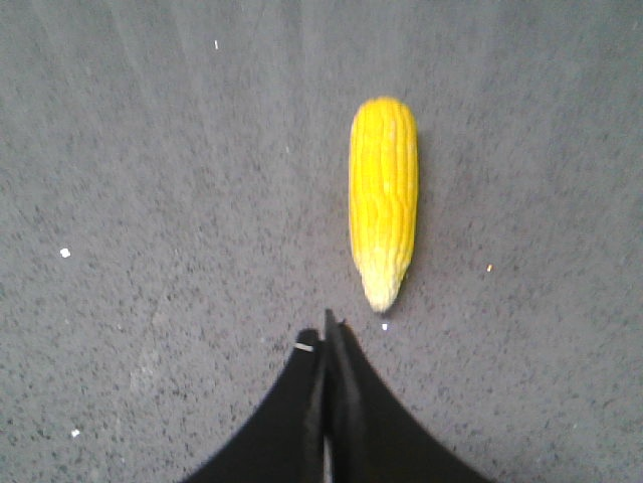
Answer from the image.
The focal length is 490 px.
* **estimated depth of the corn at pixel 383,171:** 34 centimetres
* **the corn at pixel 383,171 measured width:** 4 centimetres
